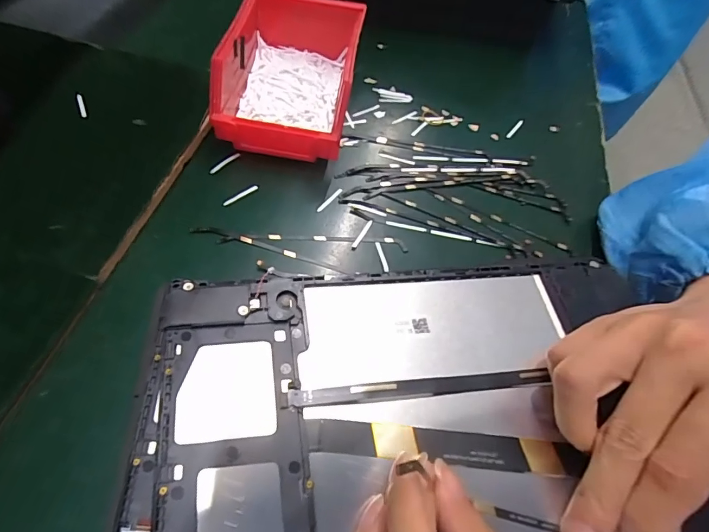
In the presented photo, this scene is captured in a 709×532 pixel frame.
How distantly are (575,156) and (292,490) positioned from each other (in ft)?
1.284

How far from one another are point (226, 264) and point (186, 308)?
0.352ft

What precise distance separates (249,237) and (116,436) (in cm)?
15.3

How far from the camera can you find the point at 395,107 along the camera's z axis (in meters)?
0.420

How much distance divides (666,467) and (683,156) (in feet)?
7.459

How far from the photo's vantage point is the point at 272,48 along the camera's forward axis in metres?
0.393

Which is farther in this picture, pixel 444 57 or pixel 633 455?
pixel 444 57

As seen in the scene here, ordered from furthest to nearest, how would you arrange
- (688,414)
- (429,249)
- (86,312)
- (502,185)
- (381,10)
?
1. (381,10)
2. (502,185)
3. (429,249)
4. (86,312)
5. (688,414)

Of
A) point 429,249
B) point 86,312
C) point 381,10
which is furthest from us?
point 381,10

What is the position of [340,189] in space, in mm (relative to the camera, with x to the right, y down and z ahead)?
(-13, -63, 348)

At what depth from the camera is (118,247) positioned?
272 millimetres

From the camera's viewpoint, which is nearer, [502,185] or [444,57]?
[502,185]

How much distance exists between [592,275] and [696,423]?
100 millimetres

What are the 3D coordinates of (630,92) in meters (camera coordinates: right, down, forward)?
(0.454, -0.290, 0.757)

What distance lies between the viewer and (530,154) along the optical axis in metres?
0.406

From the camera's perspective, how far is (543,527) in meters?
0.177

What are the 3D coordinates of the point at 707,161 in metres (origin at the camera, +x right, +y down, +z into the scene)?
(0.236, -0.071, 0.313)

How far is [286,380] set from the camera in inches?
7.28

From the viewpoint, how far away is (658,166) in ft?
6.511

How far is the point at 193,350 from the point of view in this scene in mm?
184

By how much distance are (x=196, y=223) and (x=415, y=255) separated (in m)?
0.166

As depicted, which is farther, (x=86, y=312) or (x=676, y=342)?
(x=86, y=312)

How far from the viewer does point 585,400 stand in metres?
0.178
